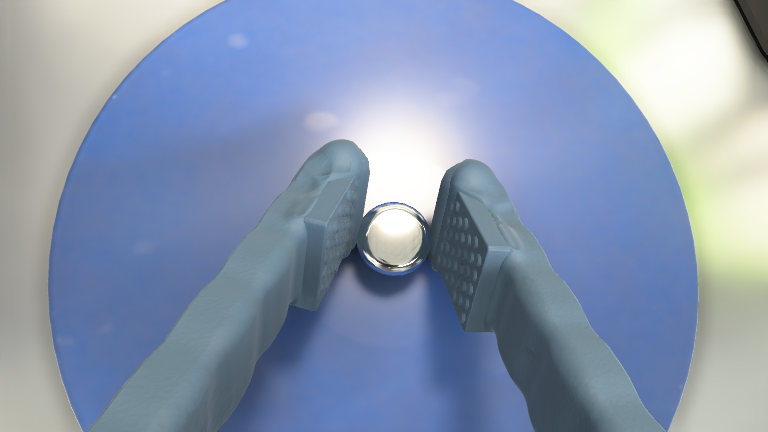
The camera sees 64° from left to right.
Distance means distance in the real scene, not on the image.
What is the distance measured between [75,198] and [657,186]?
0.597 feet

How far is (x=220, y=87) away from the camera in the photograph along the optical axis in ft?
0.639

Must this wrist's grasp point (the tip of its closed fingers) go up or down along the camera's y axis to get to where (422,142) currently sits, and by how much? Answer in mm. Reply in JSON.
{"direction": "up", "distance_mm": 19}

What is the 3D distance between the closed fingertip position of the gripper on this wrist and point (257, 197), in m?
0.044

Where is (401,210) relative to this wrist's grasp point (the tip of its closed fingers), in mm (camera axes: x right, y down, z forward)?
(1, 3, -3)

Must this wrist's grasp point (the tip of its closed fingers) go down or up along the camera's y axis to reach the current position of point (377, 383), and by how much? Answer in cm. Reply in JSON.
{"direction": "down", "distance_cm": 5.2}

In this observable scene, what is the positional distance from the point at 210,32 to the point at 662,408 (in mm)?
183

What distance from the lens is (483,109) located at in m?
0.201

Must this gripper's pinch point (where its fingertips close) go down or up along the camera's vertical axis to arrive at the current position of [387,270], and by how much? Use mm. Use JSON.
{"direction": "down", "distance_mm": 19}

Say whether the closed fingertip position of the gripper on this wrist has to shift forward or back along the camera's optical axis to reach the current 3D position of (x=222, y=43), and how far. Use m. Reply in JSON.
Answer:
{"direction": "forward", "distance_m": 0.022}

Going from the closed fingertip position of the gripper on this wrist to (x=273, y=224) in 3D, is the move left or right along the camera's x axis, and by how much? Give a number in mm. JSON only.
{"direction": "left", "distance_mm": 29}

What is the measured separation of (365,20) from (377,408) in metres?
0.124

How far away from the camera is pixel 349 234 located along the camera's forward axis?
0.552ft

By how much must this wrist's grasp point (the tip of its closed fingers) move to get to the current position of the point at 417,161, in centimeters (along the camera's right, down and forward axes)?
(0.6, -1.3, 1.7)

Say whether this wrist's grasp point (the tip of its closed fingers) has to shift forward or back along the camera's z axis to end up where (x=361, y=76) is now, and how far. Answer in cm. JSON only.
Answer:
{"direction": "forward", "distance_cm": 2.3}

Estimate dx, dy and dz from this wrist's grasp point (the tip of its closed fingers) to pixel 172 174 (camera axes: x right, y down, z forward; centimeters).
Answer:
(-6.8, -0.8, 1.0)

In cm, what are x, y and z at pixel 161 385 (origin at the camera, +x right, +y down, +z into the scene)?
(-3.3, 2.5, 9.1)

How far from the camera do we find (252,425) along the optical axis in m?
0.171

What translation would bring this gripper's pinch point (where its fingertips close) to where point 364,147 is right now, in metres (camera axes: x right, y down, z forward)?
(-0.010, -0.017, 0.017)

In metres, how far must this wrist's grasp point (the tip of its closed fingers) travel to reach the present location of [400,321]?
0.035
